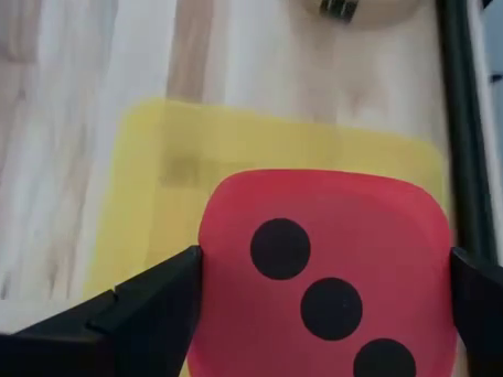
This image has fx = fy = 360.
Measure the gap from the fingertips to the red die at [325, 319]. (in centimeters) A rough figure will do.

2

